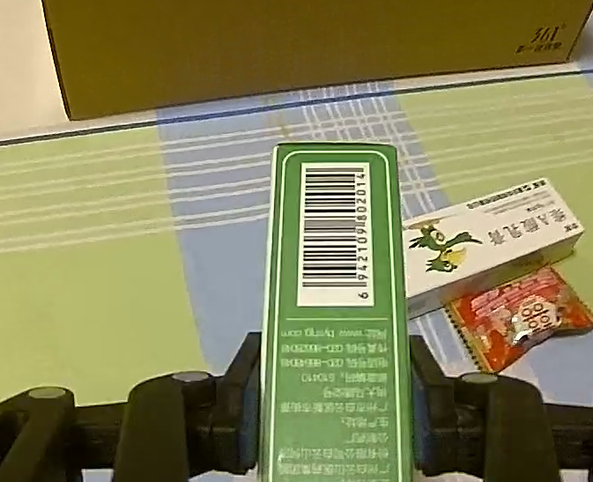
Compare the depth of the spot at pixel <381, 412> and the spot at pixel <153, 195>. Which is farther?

the spot at pixel <153, 195>

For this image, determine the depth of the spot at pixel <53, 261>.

12.3in

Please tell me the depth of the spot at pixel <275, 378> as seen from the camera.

5.0in

